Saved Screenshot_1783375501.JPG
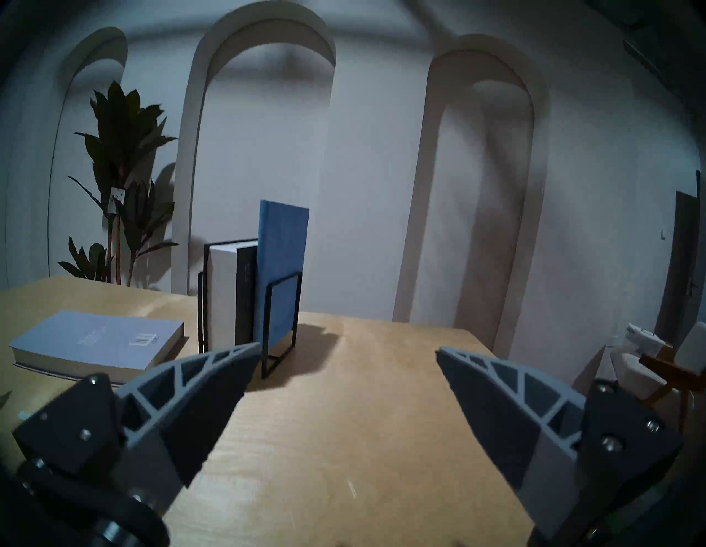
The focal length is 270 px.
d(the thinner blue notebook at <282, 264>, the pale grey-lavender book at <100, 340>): 0.29m
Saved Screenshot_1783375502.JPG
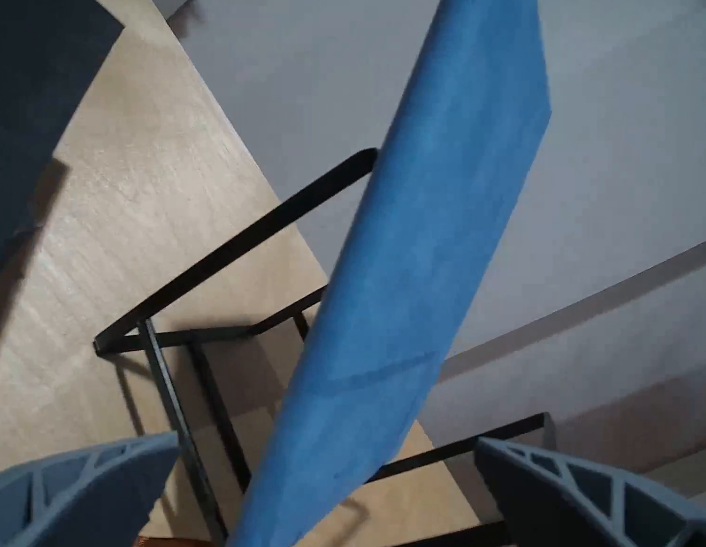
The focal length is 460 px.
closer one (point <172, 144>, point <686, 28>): Point <172, 144>
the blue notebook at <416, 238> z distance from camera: 0.13m
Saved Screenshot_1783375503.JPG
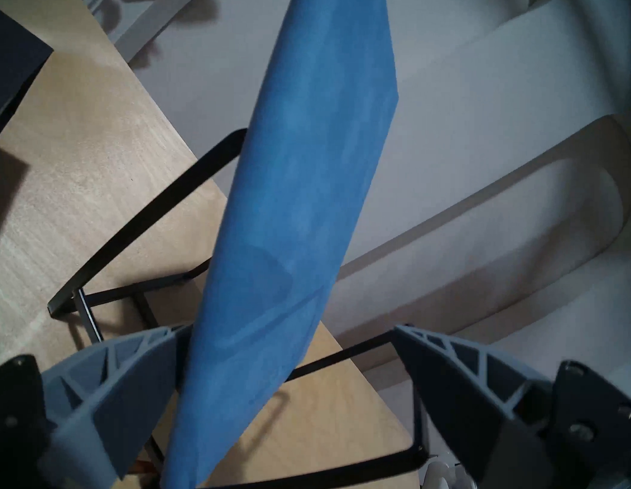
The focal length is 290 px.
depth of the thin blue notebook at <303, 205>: 0.10m
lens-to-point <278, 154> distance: 0.07m
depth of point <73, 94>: 0.20m
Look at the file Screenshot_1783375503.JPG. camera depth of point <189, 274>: 0.23m
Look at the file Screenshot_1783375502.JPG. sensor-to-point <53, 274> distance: 0.18m
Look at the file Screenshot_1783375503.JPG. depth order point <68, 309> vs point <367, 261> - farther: Point <367, 261>
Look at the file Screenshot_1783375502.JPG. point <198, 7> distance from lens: 1.33m
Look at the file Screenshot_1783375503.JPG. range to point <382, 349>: 1.69m
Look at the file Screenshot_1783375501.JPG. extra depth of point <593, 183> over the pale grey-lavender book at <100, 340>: 1.09m
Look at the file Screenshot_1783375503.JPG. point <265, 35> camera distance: 1.10m
